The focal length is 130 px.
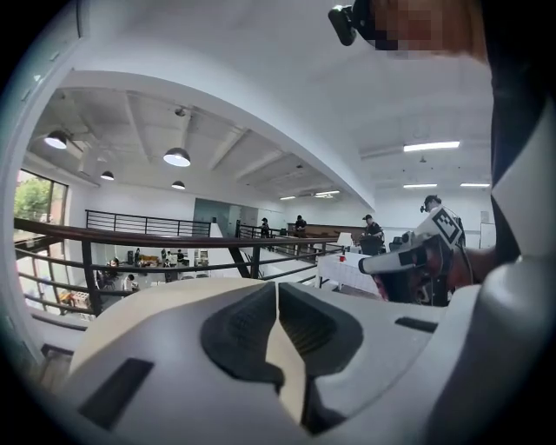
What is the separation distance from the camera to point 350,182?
276.6 cm

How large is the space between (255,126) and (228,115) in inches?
12.29

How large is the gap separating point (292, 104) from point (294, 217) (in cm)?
655.9

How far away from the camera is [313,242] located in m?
1.831

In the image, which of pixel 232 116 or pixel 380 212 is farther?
pixel 380 212

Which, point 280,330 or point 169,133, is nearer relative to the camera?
point 280,330

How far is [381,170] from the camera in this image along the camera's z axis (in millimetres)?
4065

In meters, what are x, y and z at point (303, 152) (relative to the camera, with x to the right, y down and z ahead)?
(0.360, -0.942, 1.677)

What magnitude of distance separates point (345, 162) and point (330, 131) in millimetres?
789

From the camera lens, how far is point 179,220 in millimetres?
5196

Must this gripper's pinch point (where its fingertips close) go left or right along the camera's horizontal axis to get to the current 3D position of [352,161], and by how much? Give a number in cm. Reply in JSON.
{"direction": "right", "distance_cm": 195.9}

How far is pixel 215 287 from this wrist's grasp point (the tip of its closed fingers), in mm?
744

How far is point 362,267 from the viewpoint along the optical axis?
6.43 inches

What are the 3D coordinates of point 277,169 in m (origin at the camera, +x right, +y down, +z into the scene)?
(0.001, -2.215, 5.505)

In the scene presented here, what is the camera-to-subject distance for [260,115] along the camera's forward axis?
111.2 centimetres

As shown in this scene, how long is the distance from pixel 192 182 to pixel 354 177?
6535 millimetres

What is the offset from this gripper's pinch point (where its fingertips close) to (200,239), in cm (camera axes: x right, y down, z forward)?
(-58.2, 8.7, 77.9)

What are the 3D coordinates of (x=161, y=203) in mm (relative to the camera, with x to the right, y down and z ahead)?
(-5168, -748, 4688)

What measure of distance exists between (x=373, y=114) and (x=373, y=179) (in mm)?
3277

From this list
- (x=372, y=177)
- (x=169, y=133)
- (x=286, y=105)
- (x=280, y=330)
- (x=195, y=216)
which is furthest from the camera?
(x=195, y=216)

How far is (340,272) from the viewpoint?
1.421 metres

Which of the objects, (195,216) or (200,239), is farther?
(195,216)

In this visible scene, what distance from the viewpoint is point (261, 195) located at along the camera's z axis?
791.5 cm

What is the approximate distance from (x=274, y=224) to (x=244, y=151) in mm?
4192

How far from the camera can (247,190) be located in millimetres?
7570

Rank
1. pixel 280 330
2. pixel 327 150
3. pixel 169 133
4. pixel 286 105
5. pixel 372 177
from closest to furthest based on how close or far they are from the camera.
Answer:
pixel 280 330, pixel 286 105, pixel 327 150, pixel 169 133, pixel 372 177

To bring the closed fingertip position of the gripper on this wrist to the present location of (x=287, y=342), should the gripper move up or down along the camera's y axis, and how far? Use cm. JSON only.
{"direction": "down", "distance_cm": 35.6}
